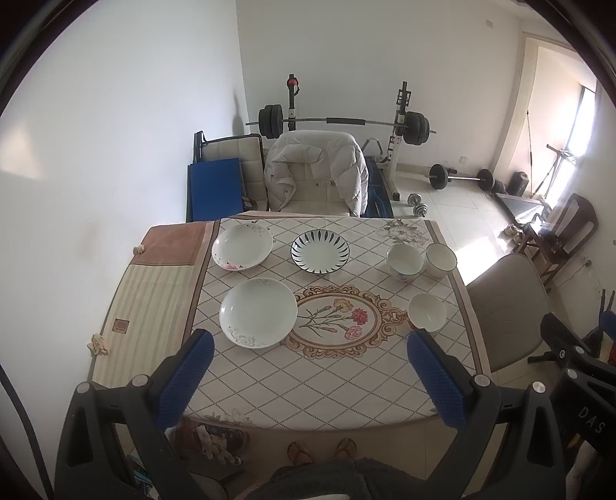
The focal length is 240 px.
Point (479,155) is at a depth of 200.9 cm.
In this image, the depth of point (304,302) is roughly 59.4 cm.
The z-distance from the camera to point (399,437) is 85.6 cm.
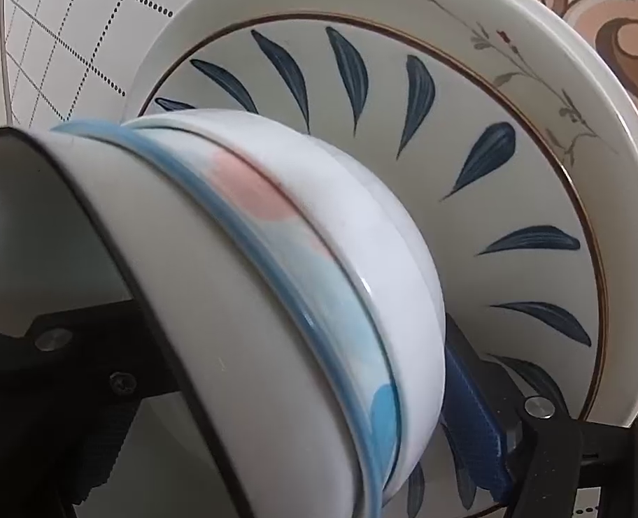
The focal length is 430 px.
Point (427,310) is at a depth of 8.3 cm.
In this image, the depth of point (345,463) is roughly 6.2 cm.
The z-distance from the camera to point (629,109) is 6.6 cm.
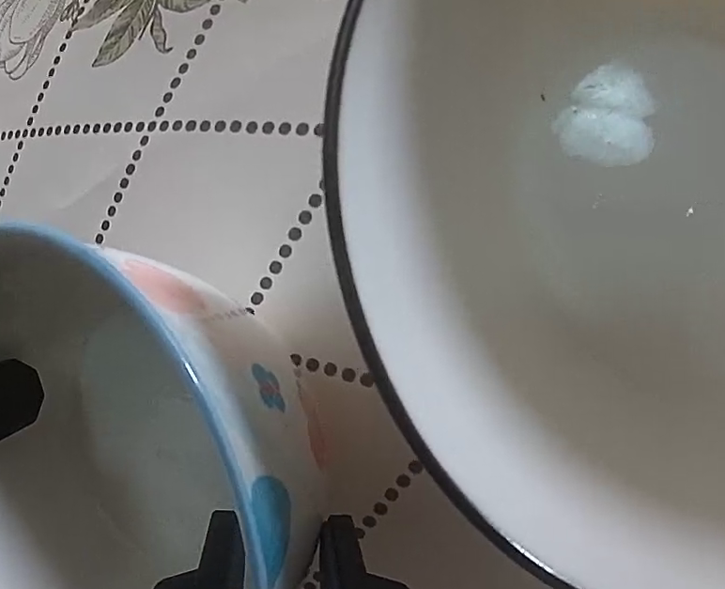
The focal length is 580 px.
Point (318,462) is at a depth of 11.6 cm.
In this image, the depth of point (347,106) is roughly 6.7 cm.
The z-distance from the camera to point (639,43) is 10.4 cm.
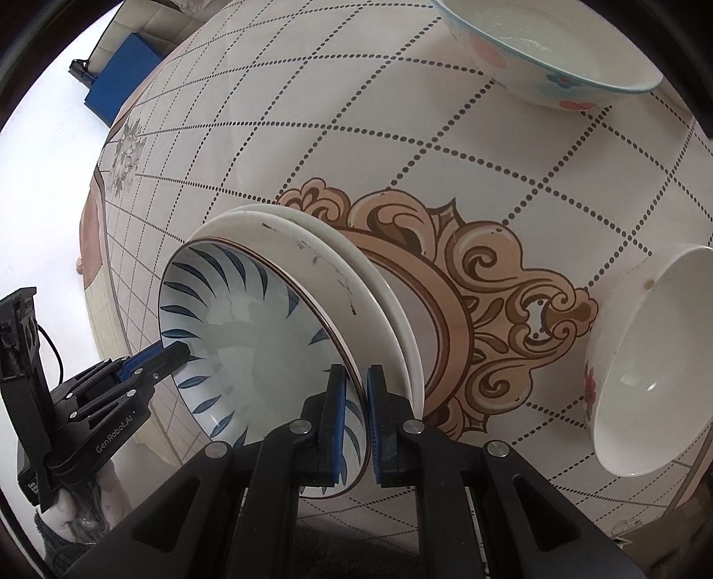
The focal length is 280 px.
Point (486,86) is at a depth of 9.9 cm.
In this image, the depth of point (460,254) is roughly 13.0 cm.
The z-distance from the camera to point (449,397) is 14.9 cm.
